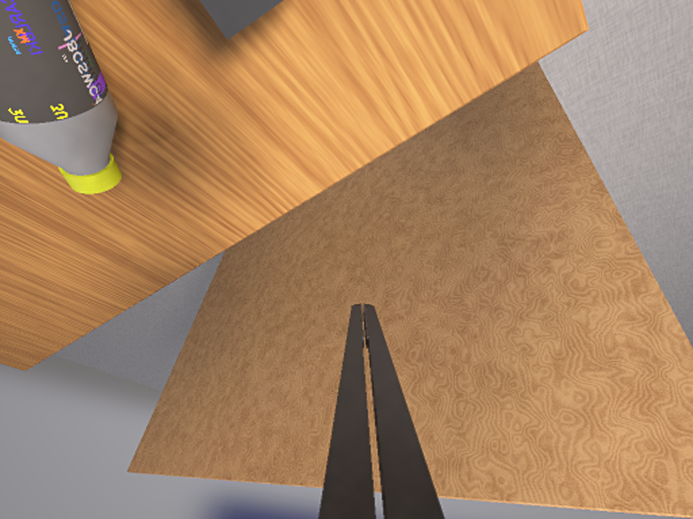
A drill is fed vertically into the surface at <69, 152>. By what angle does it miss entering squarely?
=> 44 degrees.
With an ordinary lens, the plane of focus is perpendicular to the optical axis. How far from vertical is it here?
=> 38 degrees.
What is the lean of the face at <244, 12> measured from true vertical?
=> 90 degrees.
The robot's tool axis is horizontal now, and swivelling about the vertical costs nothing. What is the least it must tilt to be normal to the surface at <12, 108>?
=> 75 degrees.
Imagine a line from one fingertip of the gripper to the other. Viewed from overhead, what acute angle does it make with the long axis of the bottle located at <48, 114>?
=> 84 degrees.
